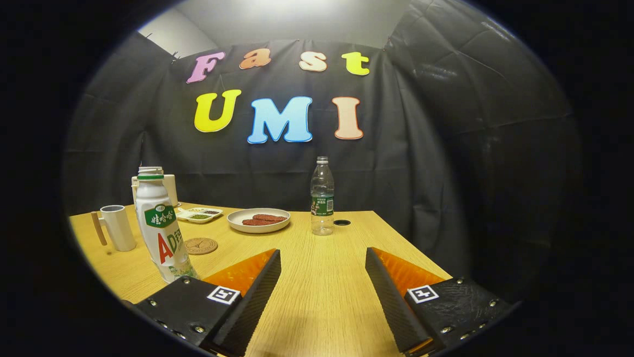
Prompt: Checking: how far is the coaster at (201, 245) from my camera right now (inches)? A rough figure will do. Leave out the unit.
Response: 13

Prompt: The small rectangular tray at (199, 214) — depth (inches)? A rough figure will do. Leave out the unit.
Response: 21

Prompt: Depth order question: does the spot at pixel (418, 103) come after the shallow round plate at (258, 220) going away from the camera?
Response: yes

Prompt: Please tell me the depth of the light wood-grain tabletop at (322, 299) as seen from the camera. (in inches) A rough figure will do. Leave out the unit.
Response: 7

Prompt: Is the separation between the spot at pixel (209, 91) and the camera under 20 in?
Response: no

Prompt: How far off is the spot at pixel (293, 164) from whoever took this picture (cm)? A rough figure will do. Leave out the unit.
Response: 93

